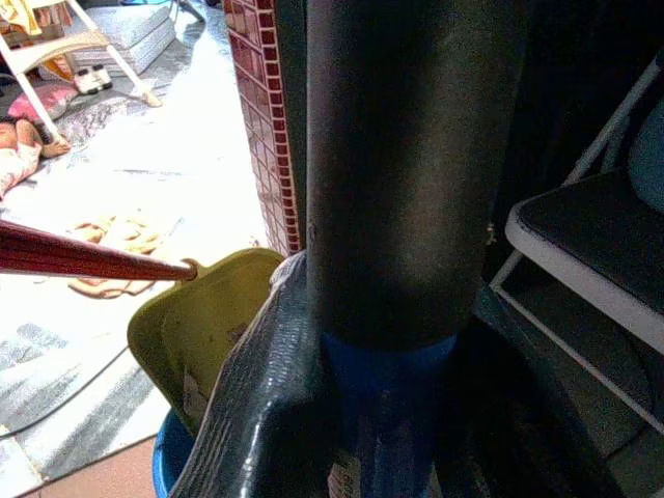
Input: What distance is the point at (282, 87) from the camera at? Use centimeters.
Output: Approximately 55.6 centimetres.
Input: Roughly how far is the point at (282, 87) from the point at (125, 299) in the actual scene? Use centimeters.
Output: Approximately 81.7 centimetres.
Input: Estimate the camera's range to the point at (128, 303). Use centimeters.
Output: Approximately 110.6 centimetres.
